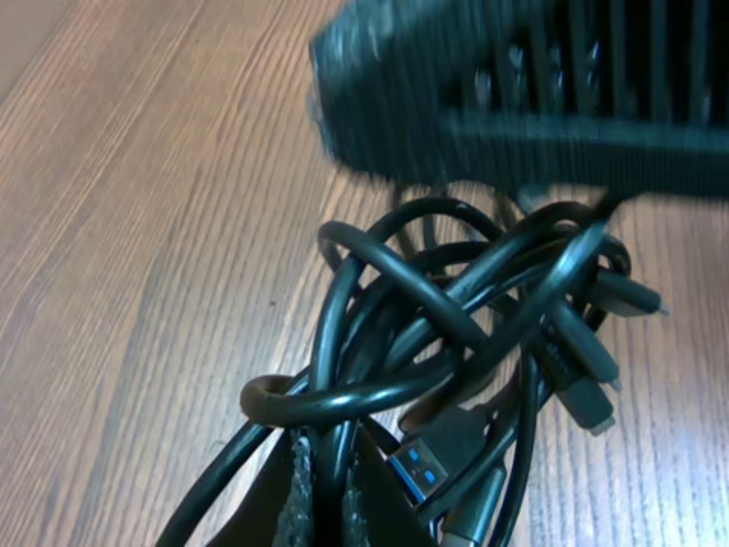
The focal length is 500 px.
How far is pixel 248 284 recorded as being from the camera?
36.9cm

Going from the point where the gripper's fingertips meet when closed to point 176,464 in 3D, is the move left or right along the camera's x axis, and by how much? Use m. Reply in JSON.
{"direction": "left", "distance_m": 0.116}

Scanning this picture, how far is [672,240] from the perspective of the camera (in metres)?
0.36

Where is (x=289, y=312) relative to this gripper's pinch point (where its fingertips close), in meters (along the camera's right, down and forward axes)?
(-0.048, -0.006, 0.261)

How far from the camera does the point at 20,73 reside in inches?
19.98

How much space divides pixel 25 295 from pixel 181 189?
0.15 metres

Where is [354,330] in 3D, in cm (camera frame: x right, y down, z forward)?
(-0.2, 1.1, 9.6)

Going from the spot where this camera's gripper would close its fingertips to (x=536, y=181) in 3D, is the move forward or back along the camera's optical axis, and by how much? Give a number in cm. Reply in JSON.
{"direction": "back", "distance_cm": 2.4}

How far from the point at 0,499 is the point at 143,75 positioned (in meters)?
0.39

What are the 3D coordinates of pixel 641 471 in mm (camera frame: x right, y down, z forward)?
(160, 115, 293)

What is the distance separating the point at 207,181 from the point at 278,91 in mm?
114

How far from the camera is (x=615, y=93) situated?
68 millimetres

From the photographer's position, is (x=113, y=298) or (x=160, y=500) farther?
(x=113, y=298)

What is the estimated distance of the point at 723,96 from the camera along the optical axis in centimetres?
6.7

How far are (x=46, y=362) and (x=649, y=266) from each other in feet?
1.44

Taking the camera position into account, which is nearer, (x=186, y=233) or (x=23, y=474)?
(x=23, y=474)

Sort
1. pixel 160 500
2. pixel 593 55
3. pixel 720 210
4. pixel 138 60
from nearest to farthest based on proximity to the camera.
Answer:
pixel 593 55, pixel 160 500, pixel 720 210, pixel 138 60

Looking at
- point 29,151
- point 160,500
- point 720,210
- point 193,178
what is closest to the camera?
point 160,500

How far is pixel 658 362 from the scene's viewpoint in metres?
0.32

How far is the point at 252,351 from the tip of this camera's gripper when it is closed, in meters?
0.26

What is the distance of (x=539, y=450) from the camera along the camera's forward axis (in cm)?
30.2

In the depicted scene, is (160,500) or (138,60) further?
(138,60)

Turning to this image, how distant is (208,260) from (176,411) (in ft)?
0.38

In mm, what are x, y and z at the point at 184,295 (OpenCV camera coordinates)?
(-138, 17, 369)

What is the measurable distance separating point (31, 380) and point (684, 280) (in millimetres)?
467

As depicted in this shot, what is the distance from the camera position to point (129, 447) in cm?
32.1

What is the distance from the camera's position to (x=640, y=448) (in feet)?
0.98
